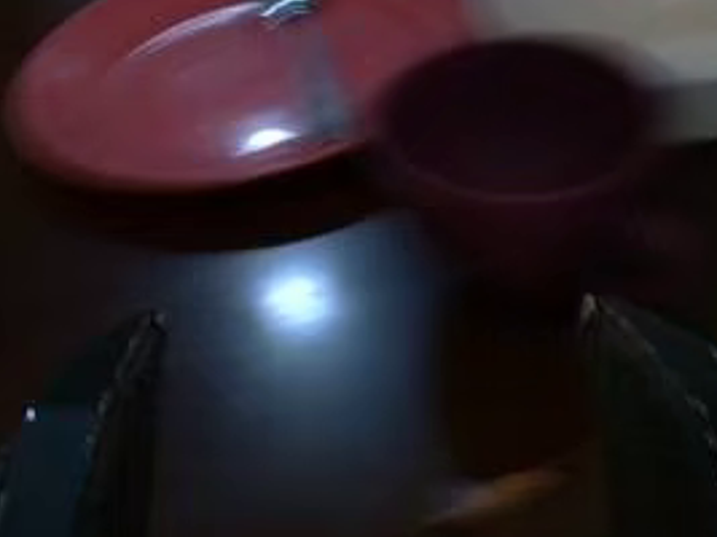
In terms of distance to the camera, which is greater: the spot at x=234, y=68 or the spot at x=613, y=267?
A. the spot at x=234, y=68 B. the spot at x=613, y=267
A.
How far is the spot at x=275, y=41 from me, looking through this camera?
A. 0.862 metres B. 0.499 metres
B.
Give me the range from the camera to the spot at x=557, y=463.
A. 0.164 metres B. 0.310 metres
B.
From where this photo was taken, how far away is the spot at x=202, y=425?
A. 0.334 metres B. 0.081 metres C. 0.165 metres
A.
